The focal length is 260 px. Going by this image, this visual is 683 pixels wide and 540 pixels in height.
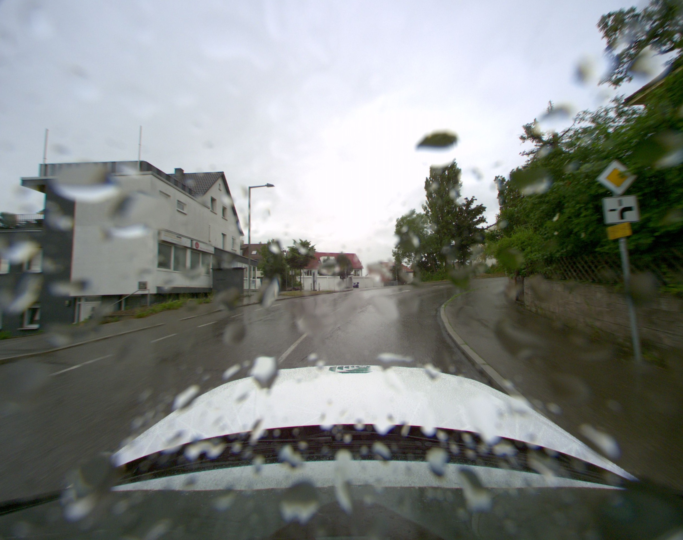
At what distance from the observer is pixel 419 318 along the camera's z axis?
7.99 metres

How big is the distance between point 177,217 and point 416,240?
34.8 meters

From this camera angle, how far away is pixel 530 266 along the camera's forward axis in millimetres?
8219

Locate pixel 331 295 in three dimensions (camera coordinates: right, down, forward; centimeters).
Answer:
(-109, 196, 1898)

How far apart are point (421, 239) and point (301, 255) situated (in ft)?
85.8

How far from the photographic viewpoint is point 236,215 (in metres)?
26.4

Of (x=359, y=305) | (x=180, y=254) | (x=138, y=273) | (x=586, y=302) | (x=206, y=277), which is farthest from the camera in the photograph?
(x=206, y=277)

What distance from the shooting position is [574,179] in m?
4.94

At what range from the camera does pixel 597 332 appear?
5.00 m

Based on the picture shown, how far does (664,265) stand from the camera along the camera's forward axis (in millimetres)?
3811

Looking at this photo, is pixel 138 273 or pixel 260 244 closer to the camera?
pixel 138 273

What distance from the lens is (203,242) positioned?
18.1 m

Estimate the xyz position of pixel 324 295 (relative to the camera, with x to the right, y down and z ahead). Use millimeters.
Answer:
(-1627, 2006, 19292)

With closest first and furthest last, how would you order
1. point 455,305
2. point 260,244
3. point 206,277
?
point 455,305 < point 206,277 < point 260,244

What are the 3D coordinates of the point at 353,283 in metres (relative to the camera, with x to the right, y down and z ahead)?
(1.53, 3.22, 56.73)

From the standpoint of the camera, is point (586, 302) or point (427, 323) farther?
point (427, 323)

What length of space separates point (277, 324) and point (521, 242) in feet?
33.9

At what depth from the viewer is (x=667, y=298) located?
3.75m

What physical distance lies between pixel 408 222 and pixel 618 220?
3960 centimetres

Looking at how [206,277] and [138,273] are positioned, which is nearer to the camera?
[138,273]

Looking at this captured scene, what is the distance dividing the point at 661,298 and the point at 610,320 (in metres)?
1.03

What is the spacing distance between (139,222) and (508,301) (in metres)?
17.9

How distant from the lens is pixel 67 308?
43.3 feet
